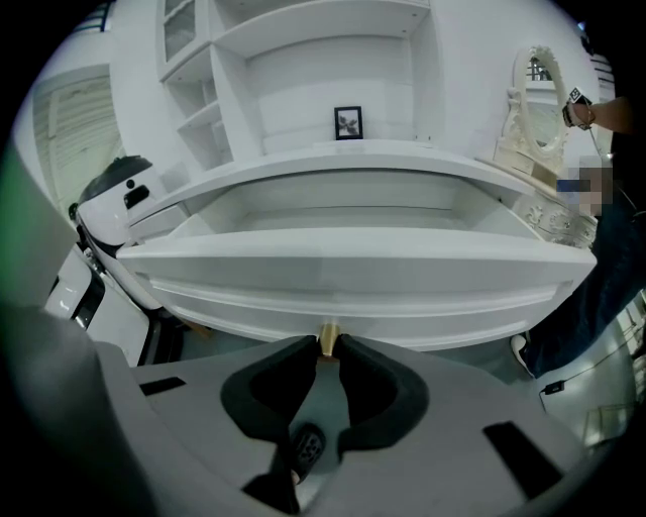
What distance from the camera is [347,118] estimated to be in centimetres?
51.9

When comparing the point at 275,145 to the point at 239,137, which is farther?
the point at 275,145

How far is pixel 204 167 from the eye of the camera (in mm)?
578

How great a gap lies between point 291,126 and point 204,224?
0.649 m

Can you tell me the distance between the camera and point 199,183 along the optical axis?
7.39 inches

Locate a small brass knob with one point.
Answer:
(328, 339)

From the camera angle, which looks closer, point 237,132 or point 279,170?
point 279,170

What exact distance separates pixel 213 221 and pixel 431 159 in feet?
1.267

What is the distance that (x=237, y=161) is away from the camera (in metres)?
0.494

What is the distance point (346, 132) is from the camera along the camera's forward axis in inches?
21.51

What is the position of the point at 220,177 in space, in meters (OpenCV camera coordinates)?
(-0.152, -0.121, 0.179)

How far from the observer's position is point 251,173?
173mm

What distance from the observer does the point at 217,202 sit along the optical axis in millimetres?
279

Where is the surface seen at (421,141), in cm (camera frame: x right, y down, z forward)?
(38.6, -48.4, 46.8)

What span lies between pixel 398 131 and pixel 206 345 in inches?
62.94

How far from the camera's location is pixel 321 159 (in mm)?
156

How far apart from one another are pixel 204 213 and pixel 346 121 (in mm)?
668
